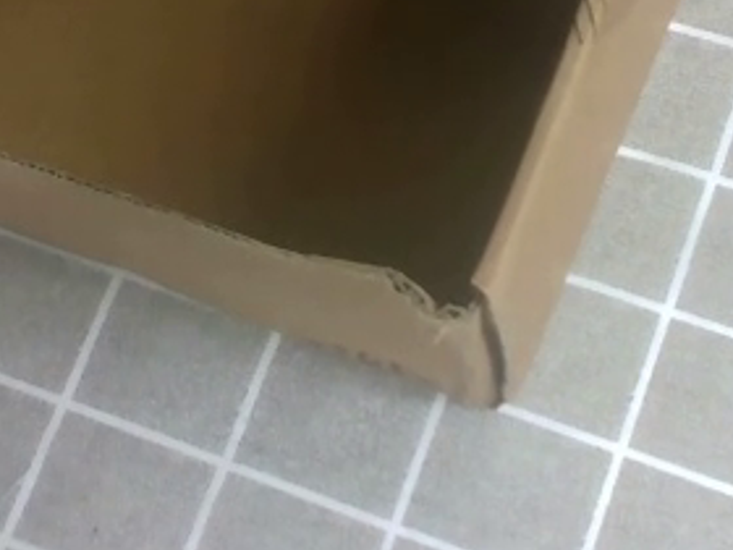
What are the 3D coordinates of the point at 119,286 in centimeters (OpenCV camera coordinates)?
(-6.9, 0.3, 43.6)

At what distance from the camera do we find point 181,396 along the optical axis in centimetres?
42.8

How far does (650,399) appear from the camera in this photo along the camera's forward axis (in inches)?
16.31

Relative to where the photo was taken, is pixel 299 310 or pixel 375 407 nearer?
pixel 299 310

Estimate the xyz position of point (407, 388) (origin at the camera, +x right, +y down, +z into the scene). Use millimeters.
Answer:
(11, 30, 421)

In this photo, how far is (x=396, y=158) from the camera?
0.43 metres

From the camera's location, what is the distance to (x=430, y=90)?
1.442ft

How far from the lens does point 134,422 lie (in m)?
0.43

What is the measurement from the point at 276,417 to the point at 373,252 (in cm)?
5.2

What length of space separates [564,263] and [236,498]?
107mm

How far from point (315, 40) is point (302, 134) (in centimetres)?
2.9

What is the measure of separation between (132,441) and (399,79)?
0.12 metres

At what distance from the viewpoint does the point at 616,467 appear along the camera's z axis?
41.1 cm

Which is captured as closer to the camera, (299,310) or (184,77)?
(299,310)

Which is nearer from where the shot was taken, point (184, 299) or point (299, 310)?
point (299, 310)

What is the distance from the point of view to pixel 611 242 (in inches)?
16.79

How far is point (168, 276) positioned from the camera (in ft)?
1.32
